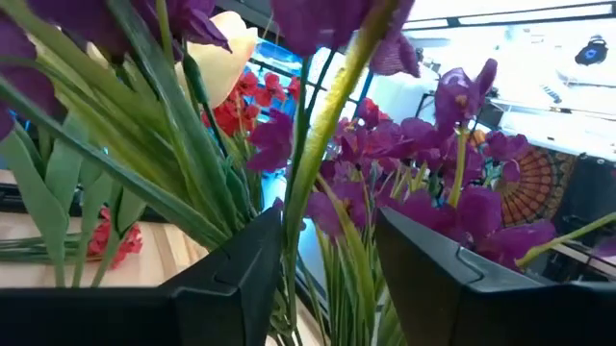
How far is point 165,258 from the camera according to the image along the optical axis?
52.0 centimetres

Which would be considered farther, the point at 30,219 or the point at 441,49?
the point at 441,49

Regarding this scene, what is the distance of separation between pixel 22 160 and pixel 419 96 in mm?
4132

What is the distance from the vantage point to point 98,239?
1.475 feet

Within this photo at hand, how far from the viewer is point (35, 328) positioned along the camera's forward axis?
33 millimetres

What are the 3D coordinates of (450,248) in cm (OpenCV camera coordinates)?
(3.4, 1.9, 7.4)

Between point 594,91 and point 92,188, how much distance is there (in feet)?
16.105

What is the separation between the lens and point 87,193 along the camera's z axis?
0.686ft

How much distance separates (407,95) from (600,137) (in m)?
2.203

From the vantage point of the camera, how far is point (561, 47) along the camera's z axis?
147.37 inches

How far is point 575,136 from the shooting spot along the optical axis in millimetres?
3698

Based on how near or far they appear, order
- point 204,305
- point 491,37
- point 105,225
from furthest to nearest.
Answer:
point 491,37 > point 105,225 > point 204,305

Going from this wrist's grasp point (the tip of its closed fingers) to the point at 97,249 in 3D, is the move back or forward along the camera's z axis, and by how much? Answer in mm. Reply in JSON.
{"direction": "forward", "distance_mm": 335}

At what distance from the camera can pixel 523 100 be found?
3978 mm

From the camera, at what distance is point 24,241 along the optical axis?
0.429 meters

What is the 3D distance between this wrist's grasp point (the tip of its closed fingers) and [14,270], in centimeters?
48.2

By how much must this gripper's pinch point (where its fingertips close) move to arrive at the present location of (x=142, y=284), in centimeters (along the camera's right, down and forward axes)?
(-24.3, 14.4, 33.1)

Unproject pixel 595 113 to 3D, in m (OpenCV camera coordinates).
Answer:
(3.327, -0.646, 3.551)

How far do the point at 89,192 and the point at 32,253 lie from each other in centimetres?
31.9

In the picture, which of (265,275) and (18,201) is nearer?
(265,275)

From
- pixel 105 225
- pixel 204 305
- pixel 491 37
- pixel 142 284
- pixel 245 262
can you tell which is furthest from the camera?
pixel 491 37

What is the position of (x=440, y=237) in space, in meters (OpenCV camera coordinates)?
(0.035, 0.017, 0.080)

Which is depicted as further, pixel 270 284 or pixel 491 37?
pixel 491 37

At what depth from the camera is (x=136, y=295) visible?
0.110 ft

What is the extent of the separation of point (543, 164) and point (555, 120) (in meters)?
0.634

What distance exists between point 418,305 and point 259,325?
0.039 metres

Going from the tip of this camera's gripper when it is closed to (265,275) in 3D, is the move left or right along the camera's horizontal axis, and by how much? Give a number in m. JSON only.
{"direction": "left", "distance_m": 0.020}
